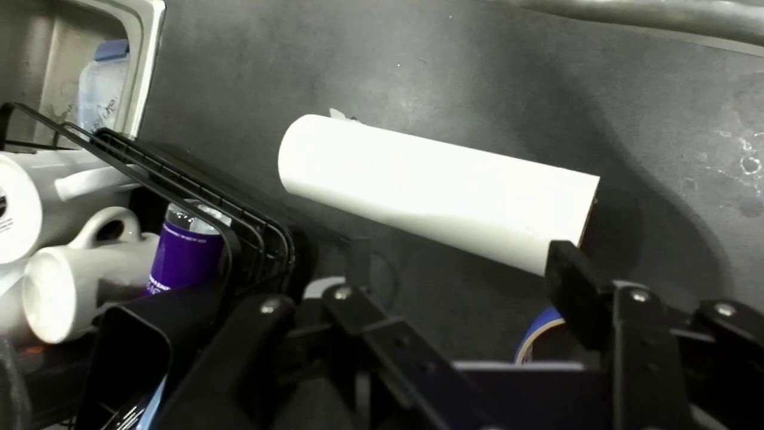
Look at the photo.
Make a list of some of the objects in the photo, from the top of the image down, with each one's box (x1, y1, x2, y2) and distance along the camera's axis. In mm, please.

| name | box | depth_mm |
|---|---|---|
| metal sink | [0, 0, 165, 144] | 789 |
| clear plastic bottle | [78, 39, 130, 132] | 704 |
| black dish rack | [0, 103, 315, 428] | 328 |
| white paper roll | [278, 115, 599, 275] | 245 |
| white mug | [0, 150, 138, 264] | 332 |
| purple labeled jar | [147, 200, 232, 295] | 331 |
| white mug | [22, 207, 158, 343] | 321 |
| black utensil holder | [76, 282, 219, 429] | 284 |
| blue tape roll | [515, 307, 564, 364] | 271 |

